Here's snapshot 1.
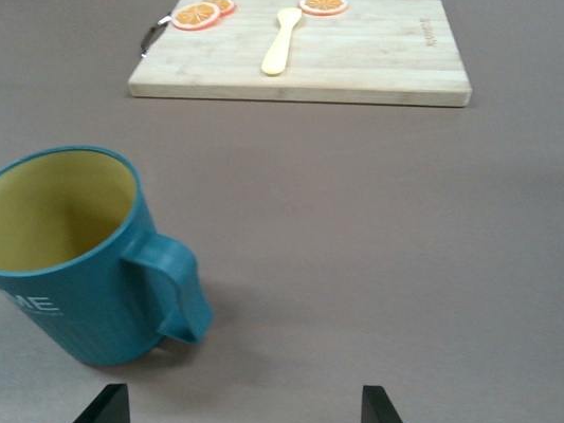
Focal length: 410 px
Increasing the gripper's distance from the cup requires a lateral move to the right.
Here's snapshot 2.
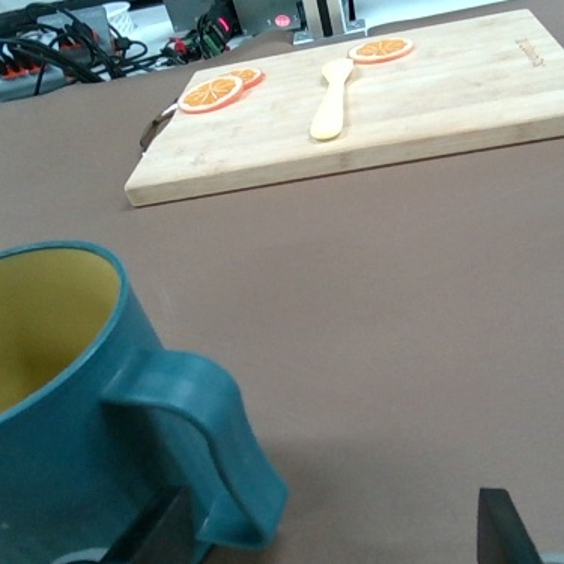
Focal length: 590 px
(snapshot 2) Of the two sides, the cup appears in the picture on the left.
